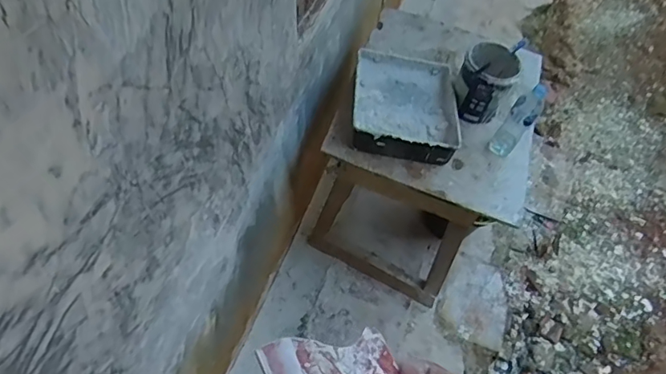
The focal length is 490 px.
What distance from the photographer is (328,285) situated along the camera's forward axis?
1.615 m

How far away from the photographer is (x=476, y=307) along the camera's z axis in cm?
162.5

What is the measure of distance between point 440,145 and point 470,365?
0.750 metres

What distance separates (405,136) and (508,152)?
0.991 feet

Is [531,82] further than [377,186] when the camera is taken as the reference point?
Yes

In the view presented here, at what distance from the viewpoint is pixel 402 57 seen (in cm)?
149.9

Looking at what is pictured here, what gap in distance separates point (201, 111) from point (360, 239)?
1044mm

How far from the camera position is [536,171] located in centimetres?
220.7

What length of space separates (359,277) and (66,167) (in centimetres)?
124.4

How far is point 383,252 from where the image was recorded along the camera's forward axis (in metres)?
1.702

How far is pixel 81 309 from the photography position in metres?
0.607

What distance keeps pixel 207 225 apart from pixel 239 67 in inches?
11.52

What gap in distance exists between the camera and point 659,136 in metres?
2.452

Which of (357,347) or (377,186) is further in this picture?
(377,186)

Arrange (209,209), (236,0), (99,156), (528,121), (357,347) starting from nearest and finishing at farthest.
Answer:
(357,347)
(99,156)
(236,0)
(209,209)
(528,121)

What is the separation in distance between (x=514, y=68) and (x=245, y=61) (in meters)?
0.837

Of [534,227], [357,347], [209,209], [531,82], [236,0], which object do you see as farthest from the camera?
[534,227]

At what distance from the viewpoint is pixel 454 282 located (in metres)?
1.658

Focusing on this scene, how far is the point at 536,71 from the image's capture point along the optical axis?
155.8 cm

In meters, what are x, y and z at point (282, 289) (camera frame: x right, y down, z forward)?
(-0.165, 0.340, 1.613)

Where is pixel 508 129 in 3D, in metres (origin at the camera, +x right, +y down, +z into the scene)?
(0.479, -0.155, 1.341)

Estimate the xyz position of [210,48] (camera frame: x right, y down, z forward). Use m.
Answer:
(-0.179, -0.202, 0.742)

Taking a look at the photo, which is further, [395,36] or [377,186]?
[395,36]
